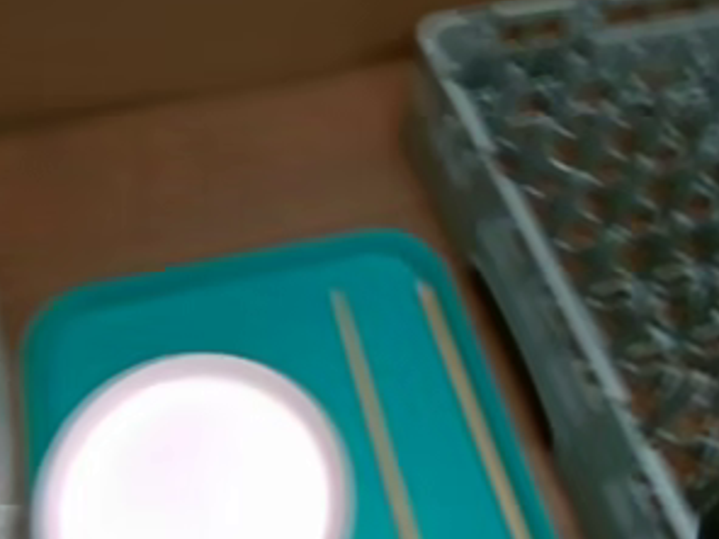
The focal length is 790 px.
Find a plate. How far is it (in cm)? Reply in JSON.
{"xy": [193, 484], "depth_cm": 49.3}
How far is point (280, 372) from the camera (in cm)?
54.3
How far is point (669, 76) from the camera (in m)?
0.680
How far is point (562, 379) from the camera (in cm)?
49.1
